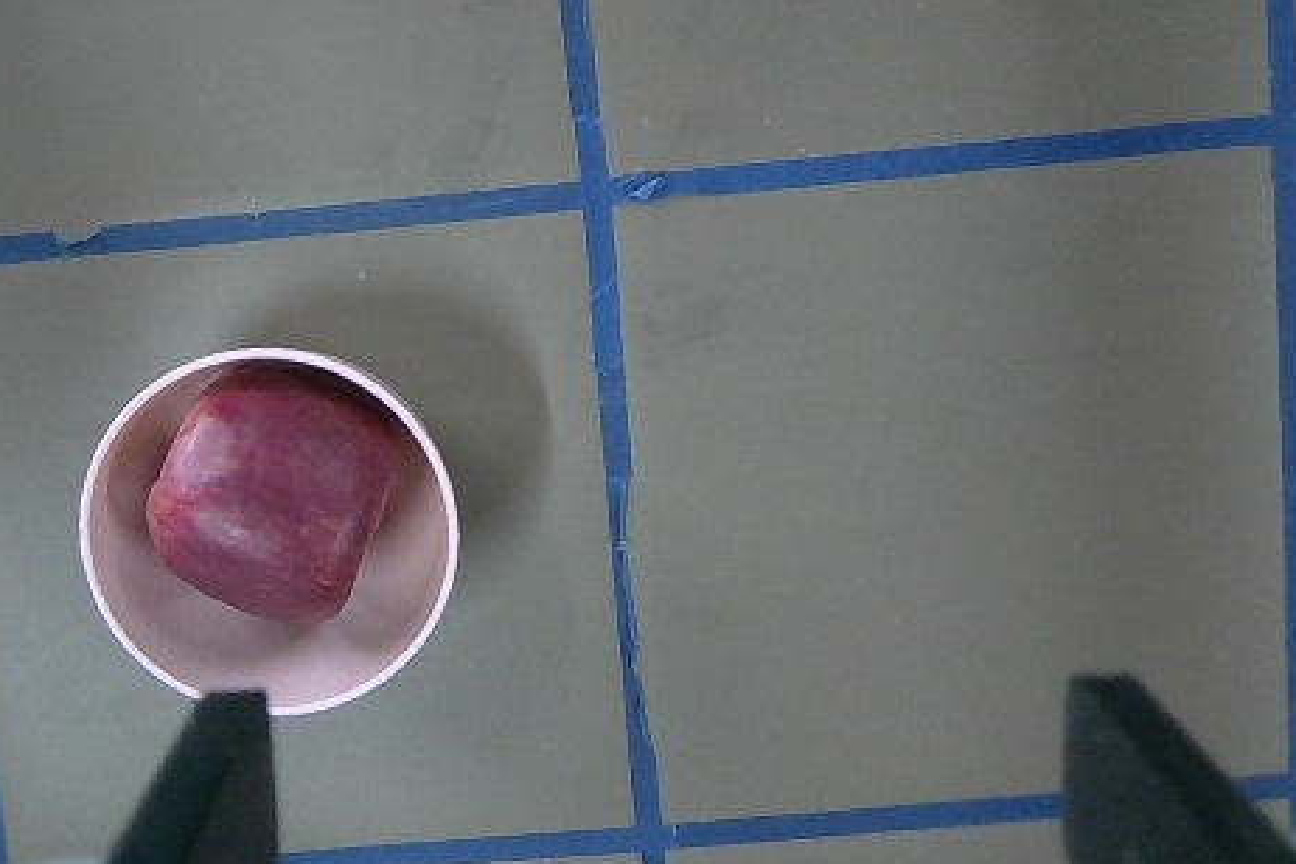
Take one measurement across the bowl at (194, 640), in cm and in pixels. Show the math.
Real size ≈ 12.1 cm
Edge pixels: (79, 531), (458, 531)
Size in pixels = 458 - 79 = 379 px
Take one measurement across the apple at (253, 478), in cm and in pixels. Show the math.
Real size ≈ 7.1 cm
Edge pixels: (172, 441), (374, 533)
Size in pixels = √((374 - 172)² + (533 - 441)²) = 222 px
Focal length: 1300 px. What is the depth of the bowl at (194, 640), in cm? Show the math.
Depth = focal length · real size / size in pixels = 1300 · 12.1 / 379 = 41.5 cm
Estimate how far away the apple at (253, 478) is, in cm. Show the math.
Depth = focal length · real size / size in pixels = 1300 · 7.1 / 222 = 41.6 cm
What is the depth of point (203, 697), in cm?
42.5
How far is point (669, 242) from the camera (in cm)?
45.2
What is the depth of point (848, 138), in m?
0.446
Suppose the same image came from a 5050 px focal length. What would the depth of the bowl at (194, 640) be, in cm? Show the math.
Depth = focal length · real size / size in pixels = 5050 · 12.1 / 379 = 161.2 cm
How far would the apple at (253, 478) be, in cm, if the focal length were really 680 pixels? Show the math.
Depth = focal length · real size / size in pixels = 680 · 7.1 / 222 = 21.7 cm
